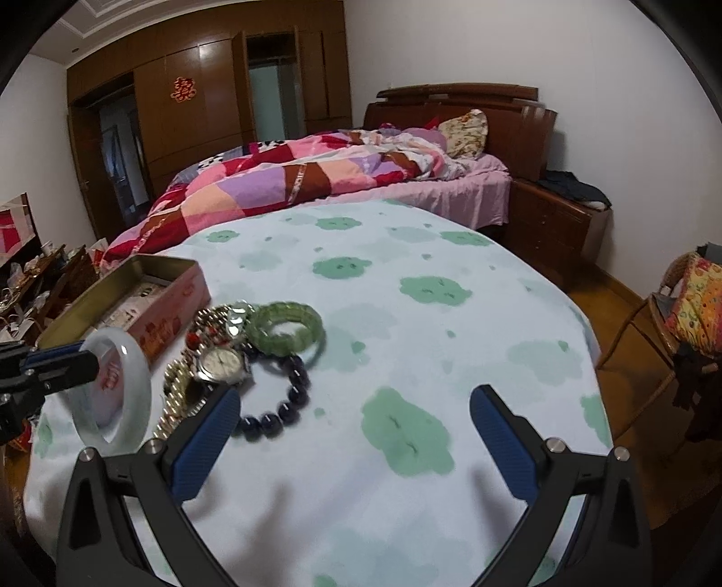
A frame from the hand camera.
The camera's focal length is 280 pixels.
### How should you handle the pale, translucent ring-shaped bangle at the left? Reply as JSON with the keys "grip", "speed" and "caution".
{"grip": "light but secure, on the rim", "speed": "slow", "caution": "it may be brittle, so avoid squeezing, dropping or knocking it"}

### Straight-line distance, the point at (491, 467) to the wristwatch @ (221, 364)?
distance from the point at (491, 467) to the wristwatch @ (221, 364) is roughly 191 mm

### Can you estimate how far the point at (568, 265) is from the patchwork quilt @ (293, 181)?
The segment joining the patchwork quilt @ (293, 181) and the point at (568, 265) has a length of 1352 mm.

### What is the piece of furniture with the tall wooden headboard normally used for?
Sleeping and resting

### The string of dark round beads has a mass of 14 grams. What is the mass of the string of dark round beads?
The string of dark round beads has a mass of 14 grams.

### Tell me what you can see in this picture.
A bedroom with a wooden bed and colourful bedding stands behind a surface covered in white cloth with green cloud-like shapes, where jewellery lies beside an open box near the gripper.

